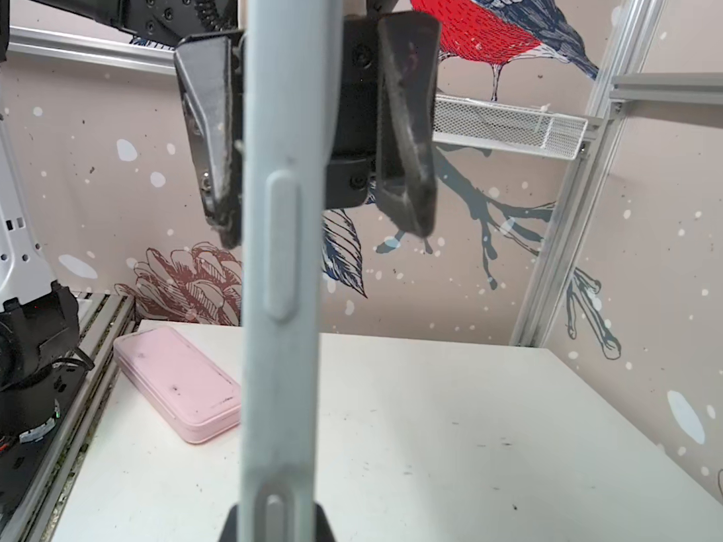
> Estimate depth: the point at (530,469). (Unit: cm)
About 56.6 cm
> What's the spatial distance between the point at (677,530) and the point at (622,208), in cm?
About 42.3 cm
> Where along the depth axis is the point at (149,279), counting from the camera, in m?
About 0.717 m
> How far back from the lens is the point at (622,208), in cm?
About 77.7 cm
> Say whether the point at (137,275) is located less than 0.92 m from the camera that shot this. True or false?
True
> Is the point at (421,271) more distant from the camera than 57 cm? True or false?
True
